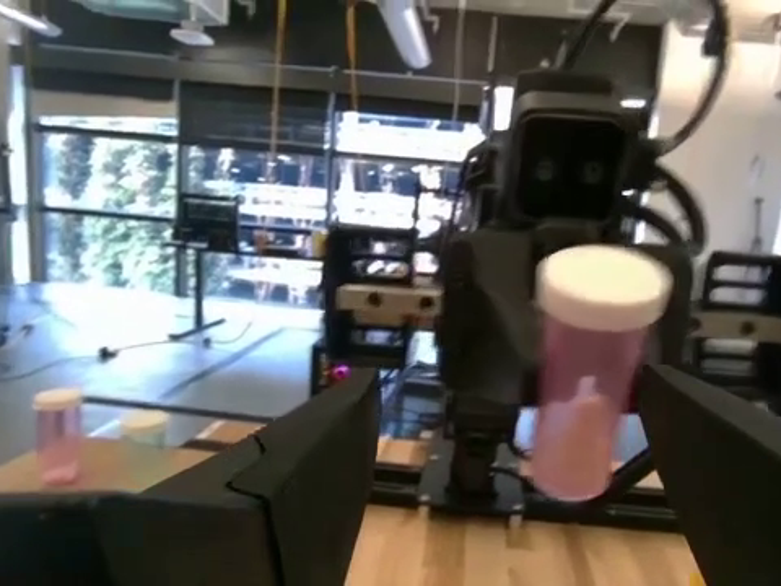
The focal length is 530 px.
Input: Sliding the pink bottle at (56, 404) straight sideways in the image until it meets the white cap at (602, 284), which direction would it travel: right or left?
1. left
2. right
Output: 2
Input: With scissors working down from the picture's top, which of the pink bottle at (56, 404) or the white cap at (602, 284) do they reach first?
1. the pink bottle
2. the white cap
Output: 2
Input: Splitting the image down the middle and listing items per half, on which half's list, right or left, does the white cap at (602, 284) not appear?
1. left
2. right
Output: 1
Input: If a horizontal line swept down the image from its top edge, which would it touch first, the pink bottle at (56, 404) or the white cap at (602, 284)?
1. the white cap
2. the pink bottle
Output: 1
